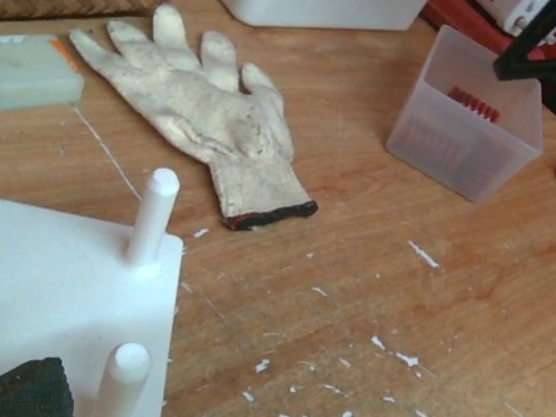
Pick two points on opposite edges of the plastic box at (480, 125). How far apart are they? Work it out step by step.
True span ≈ 10.4 cm
Opposite edges: (415, 87), (536, 158)
Span in pixels = √((536 − 415)² + (158 − 87)²) = 140 px
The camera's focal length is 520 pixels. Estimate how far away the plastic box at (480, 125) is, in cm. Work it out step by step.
Depth = focal length × true span / span in pixels = 520 × 10.4 / 140 = 38.6 cm
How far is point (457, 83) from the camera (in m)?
0.511
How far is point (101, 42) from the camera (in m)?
0.377
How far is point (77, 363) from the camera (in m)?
0.207
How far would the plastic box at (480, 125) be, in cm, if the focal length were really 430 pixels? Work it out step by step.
Depth = focal length × true span / span in pixels = 430 × 10.4 / 140 = 31.9 cm
